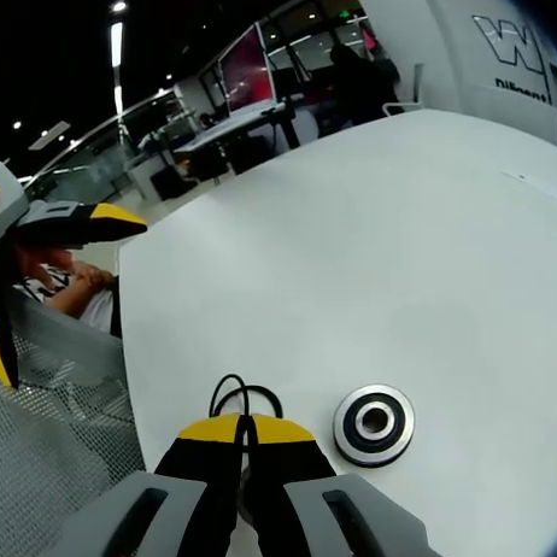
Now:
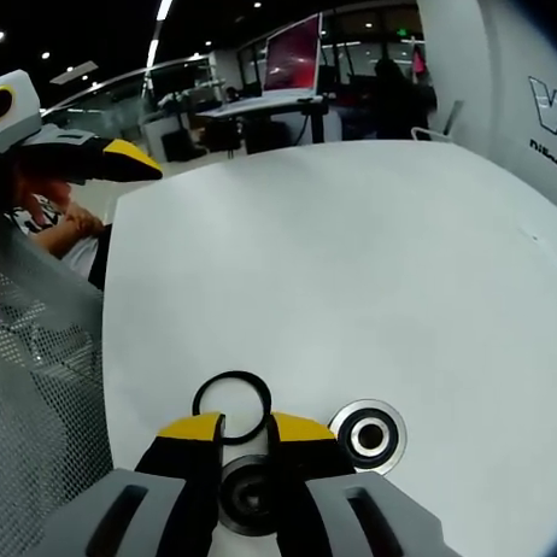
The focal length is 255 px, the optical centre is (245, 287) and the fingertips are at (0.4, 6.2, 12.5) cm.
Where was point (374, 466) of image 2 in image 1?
[382, 449]
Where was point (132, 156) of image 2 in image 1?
[116, 217]
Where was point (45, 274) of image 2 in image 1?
[67, 334]
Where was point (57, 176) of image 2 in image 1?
[56, 246]
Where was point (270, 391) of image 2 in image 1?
[277, 397]
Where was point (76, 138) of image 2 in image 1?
[64, 209]
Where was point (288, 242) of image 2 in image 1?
[280, 254]
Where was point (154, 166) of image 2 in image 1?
[139, 221]
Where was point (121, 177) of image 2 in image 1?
[112, 237]
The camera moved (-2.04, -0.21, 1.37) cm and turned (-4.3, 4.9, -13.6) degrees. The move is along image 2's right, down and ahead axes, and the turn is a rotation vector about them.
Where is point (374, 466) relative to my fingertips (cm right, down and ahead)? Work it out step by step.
Same point in image 1: (382, 449)
Lens distortion: too large to triangulate
Depth ≈ 8.4 cm
Right of the camera ≈ 5.8 cm
Down from the camera ≈ 8.1 cm
From the fingertips = (right, down, depth) - fingertips = (5.8, 8.1, 8.4) - (0.4, 6.2, 12.5) = (5.4, 1.9, -4.1) cm
Between the fingers? no
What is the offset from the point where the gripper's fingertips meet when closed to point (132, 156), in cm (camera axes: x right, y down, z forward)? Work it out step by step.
Same point in image 1: (116, 217)
Lens distortion: too large to triangulate
Depth ≈ 14.5 cm
Right of the camera ≈ -7.8 cm
Down from the camera ≈ -9.0 cm
From the fingertips = (right, down, depth) - fingertips = (-7.8, -9.0, 14.5) - (0.4, 6.2, 12.5) = (-8.2, -15.2, 2.0) cm
Between the fingers? no
